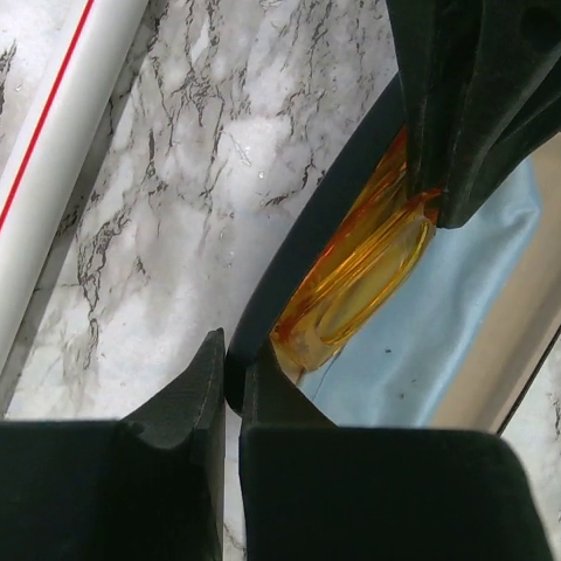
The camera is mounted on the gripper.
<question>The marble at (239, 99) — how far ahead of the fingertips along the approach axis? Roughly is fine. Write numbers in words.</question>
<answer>eleven centimetres</answer>
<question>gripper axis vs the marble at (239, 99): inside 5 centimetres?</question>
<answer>yes</answer>
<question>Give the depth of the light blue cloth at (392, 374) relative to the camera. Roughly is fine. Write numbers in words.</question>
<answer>eighteen centimetres</answer>
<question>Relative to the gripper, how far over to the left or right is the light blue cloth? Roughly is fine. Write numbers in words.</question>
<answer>right: six centimetres</answer>
